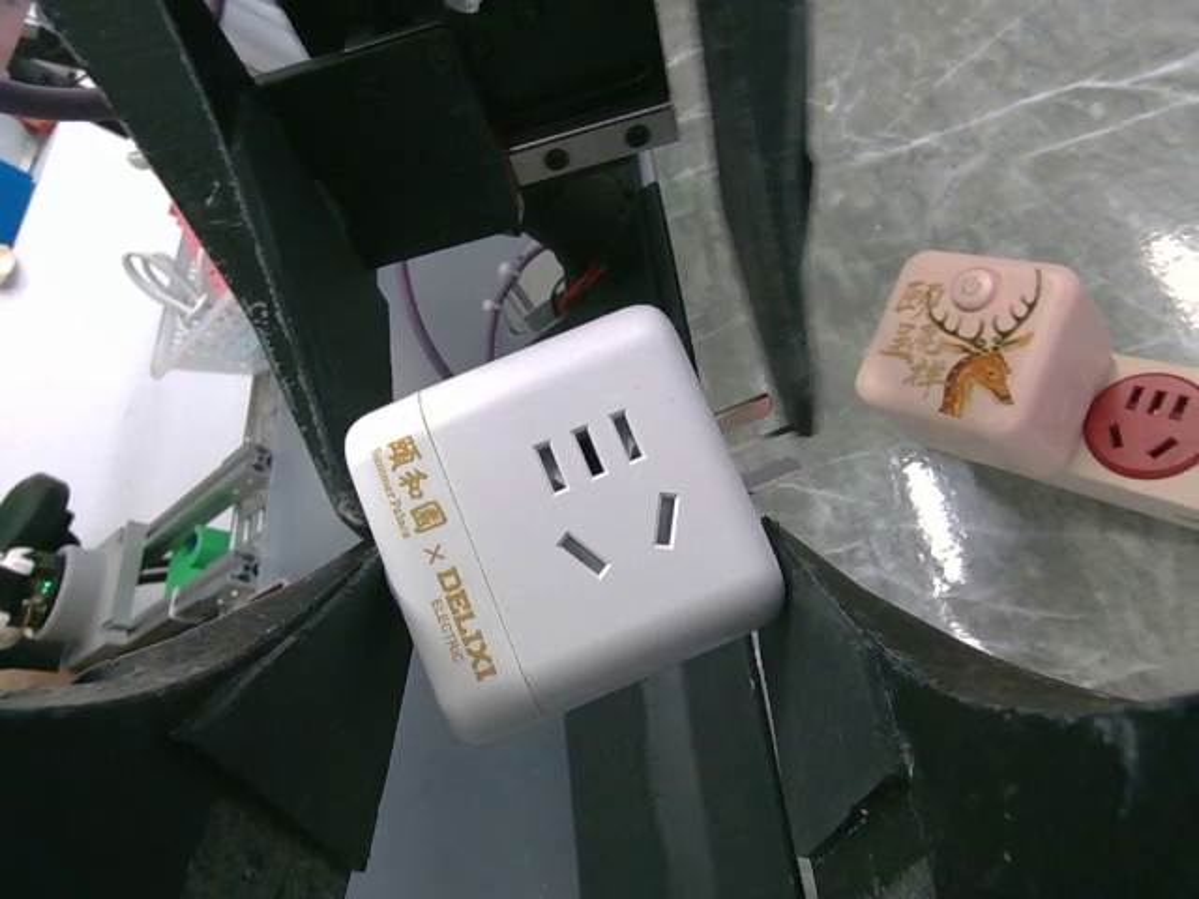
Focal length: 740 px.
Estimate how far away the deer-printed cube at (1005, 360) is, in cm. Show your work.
True size ≈ 7.3 cm
Edges: (886, 311), (1092, 396)
Apparent size = √((1092 - 886)² + (396 - 311)²) = 223 px
Distance from the camera = focal length · true size / apparent size = 740 · 7.3 / 223 = 24.2 cm
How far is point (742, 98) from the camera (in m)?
0.116
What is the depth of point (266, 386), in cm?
83.4
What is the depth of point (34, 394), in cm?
133.1
